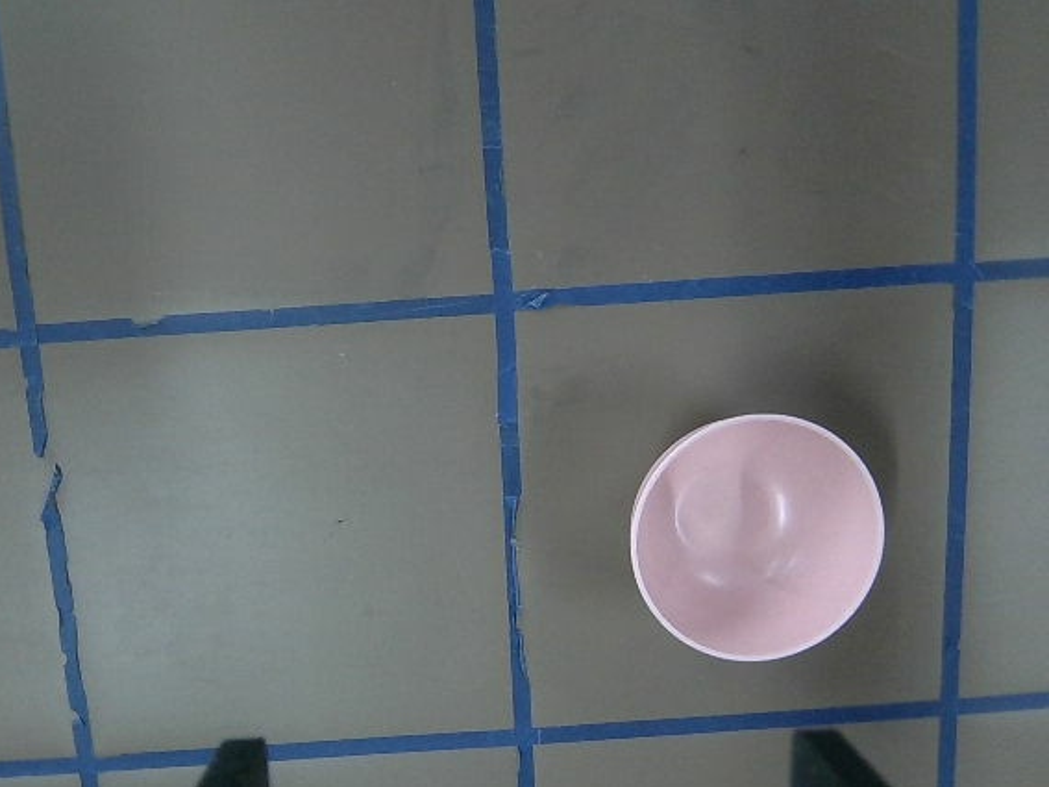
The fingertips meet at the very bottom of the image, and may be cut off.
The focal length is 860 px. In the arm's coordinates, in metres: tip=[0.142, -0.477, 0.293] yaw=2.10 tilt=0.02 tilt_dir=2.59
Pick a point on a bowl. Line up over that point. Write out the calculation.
Bowl: at (759, 515)
Where the gripper would land: (481, 502)
Error right in the image ≈ 0.146 m
Error up in the image ≈ -0.010 m
Image right, in the arm's axes = (cos(yaw), sin(yaw)) = (cos(2.10), sin(2.10)) = (-0.505, 0.863)
Image up, in the arm's axes = (-sin(yaw), cos(yaw)) = (-0.863, -0.505)
Move = error right · image right + error up · image up = 0.146 · (-0.505, 0.863) + (-0.010) · (-0.863, -0.505) = (-0.065, 0.131) m
Goal = tip + move = (0.142, -0.477) + (-0.065, 0.131) = (0.077, -0.346) m
Distance to move = √((-0.065)² + 0.131²) = 0.146 m
Lined up before moving (within 0.02 m)? 0.146 ≥ 0.02, so no
